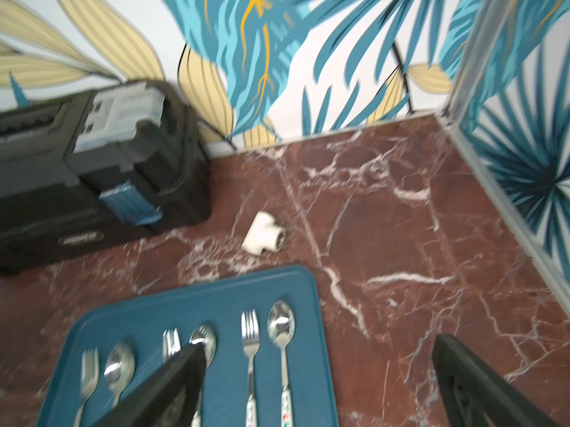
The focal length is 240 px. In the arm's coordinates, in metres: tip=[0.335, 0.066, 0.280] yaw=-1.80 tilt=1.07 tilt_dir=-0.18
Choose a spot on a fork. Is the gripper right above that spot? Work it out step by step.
Fork: pixel (249, 321)
Where the gripper would land: (339, 375)
Offset right in the picture ≈ -0.129 m
Offset up in the picture ≈ 0.061 m
Picture right, in the arm's axes = (cos(yaw), sin(yaw)) = (cos(-1.80), sin(-1.80)) = (-0.227, -0.974)
Picture up, in the arm's axes = (-sin(yaw), cos(yaw)) = (0.974, -0.227)
Move = offset right × picture right + offset up × picture up = -0.129 × (-0.227, -0.974) + 0.061 × (0.974, -0.227) = (0.089, 0.112) m
Target = tip + move = (0.335, 0.066) + (0.089, 0.112) = (0.424, 0.178) m
Length of the move = √(0.089² + 0.112²) = 0.143 m
Lined up (within 0.02 m)? 0.143 ≥ 0.02, so no
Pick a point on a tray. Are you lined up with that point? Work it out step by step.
Tray: pixel (133, 321)
Where the gripper would land: (339, 375)
Offset right in the picture ≈ -0.315 m
Offset up in the picture ≈ 0.063 m
Picture right, in the arm's axes = (cos(yaw), sin(yaw)) = (cos(-1.80), sin(-1.80)) = (-0.227, -0.974)
Picture up, in the arm's axes = (-sin(yaw), cos(yaw)) = (0.974, -0.227)
Move = offset right × picture right + offset up × picture up = -0.315 × (-0.227, -0.974) + 0.063 × (0.974, -0.227) = (0.133, 0.293) m
Target = tip + move = (0.335, 0.066) + (0.133, 0.293) = (0.468, 0.359) m
Length of the move = √(0.133² + 0.293²) = 0.322 m
Lined up (within 0.02 m)? 0.322 ≥ 0.02, so no
